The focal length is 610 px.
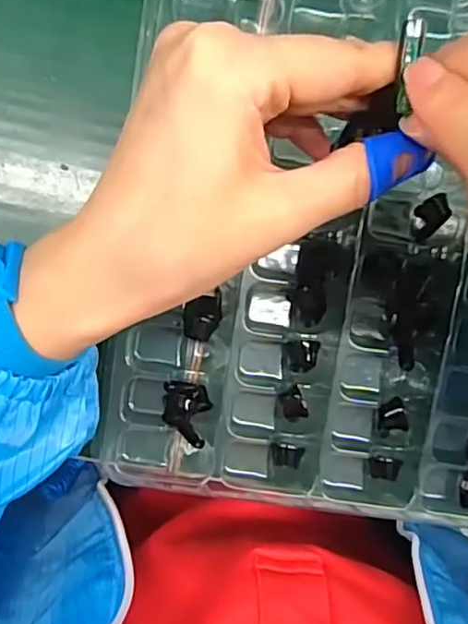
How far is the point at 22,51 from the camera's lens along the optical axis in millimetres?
283

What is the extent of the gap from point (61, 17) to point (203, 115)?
157 millimetres

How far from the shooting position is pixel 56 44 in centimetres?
28.6

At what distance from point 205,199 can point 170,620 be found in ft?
0.50

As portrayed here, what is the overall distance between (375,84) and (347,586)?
0.627ft

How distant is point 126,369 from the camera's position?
27.3 cm

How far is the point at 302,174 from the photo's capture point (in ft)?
0.61

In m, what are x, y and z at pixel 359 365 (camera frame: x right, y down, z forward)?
(0.059, 0.027, 0.298)

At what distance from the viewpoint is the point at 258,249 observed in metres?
0.18

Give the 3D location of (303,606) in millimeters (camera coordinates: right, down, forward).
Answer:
(27, 117, 236)

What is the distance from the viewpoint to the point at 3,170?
0.28m

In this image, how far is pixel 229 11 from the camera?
279 mm

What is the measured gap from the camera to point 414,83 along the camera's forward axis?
0.604 ft

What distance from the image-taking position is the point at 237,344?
284 millimetres

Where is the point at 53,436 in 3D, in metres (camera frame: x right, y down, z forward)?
(-0.073, 0.051, 0.240)
